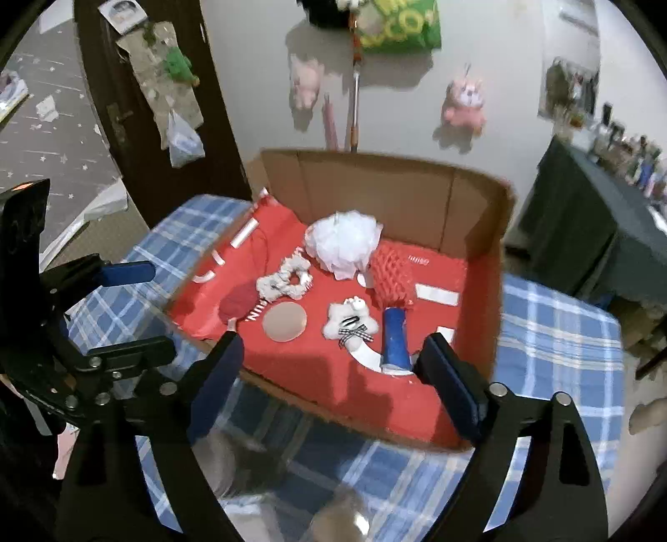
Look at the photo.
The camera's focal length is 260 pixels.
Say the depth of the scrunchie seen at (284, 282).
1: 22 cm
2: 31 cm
2

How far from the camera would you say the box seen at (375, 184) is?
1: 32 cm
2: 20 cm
1

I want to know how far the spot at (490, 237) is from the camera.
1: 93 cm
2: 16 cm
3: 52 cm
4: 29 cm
4

